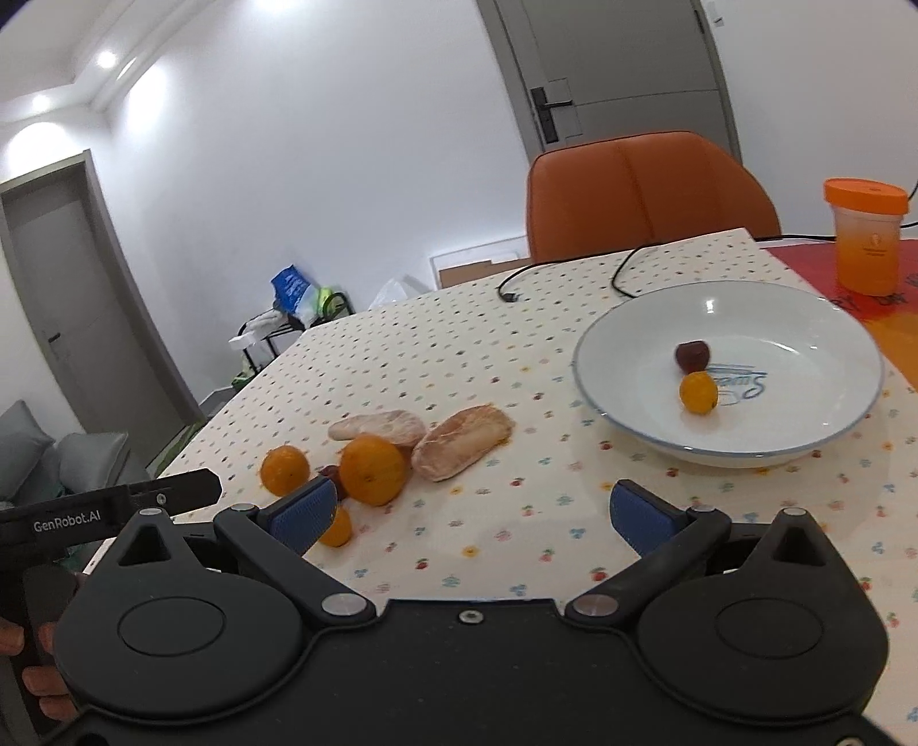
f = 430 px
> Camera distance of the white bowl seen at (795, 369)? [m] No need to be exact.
roughly 0.23 m
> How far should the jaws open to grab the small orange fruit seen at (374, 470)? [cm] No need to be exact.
roughly 4 cm
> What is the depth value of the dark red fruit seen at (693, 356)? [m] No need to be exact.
roughly 0.26 m
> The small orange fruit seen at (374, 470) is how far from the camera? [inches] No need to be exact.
roughly 10 in
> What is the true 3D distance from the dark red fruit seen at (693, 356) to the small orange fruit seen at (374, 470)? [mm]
roughly 219 mm
